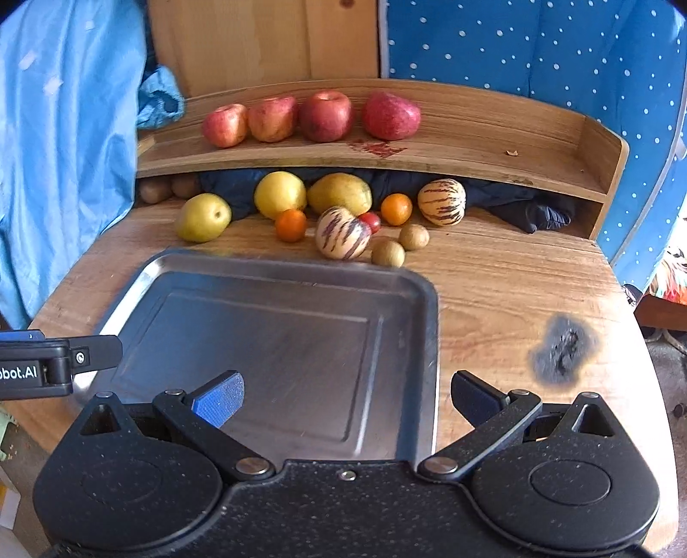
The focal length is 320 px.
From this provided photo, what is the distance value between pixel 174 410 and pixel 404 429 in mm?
145

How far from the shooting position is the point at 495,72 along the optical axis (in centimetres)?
29.4

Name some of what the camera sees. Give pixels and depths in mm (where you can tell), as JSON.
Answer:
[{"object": "light blue garment", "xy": [60, 141]}, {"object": "empty steel tray", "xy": [180, 265], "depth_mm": 296}, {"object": "blue dotted fabric", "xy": [536, 47]}, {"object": "small red fruit", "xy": [371, 221]}]

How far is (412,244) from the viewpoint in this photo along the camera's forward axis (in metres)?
0.29

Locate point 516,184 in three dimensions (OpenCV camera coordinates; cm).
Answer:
(17.5, -11.7, 29.1)

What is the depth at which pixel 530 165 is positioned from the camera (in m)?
0.30

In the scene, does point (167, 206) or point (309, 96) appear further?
point (167, 206)

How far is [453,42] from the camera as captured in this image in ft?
0.91

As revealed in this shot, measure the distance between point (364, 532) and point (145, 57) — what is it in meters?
0.59

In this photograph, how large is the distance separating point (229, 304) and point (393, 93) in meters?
0.31

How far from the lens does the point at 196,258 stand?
0.29m

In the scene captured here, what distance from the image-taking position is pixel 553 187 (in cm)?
28.1

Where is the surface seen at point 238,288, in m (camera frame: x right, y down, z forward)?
(-0.099, -0.007, 0.276)

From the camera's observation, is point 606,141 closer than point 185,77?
Yes

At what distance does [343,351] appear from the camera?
9.00 inches

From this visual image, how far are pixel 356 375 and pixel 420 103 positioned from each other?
326 mm

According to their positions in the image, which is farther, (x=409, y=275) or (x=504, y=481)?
(x=409, y=275)

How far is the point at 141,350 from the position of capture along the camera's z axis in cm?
23.2
